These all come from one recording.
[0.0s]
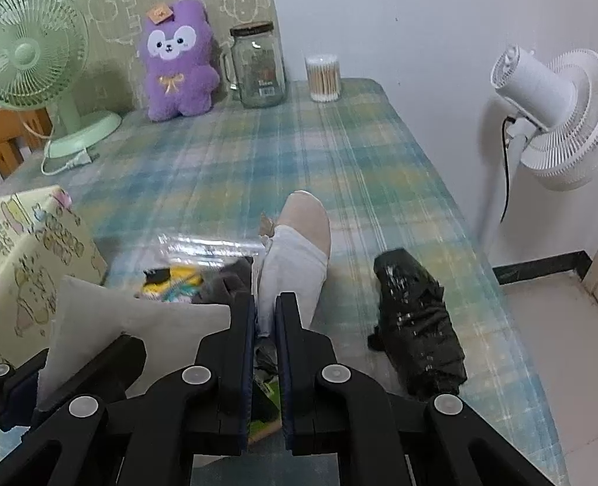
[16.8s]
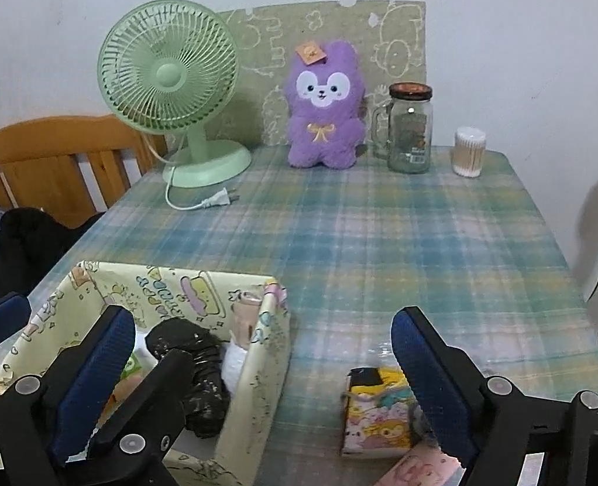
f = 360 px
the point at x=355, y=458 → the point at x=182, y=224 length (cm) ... 40
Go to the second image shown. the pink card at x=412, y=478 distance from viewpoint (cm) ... 21
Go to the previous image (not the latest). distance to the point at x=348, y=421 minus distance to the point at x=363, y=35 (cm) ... -53
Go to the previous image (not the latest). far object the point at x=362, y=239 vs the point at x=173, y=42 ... point at x=173, y=42
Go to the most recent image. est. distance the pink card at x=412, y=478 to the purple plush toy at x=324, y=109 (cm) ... 52
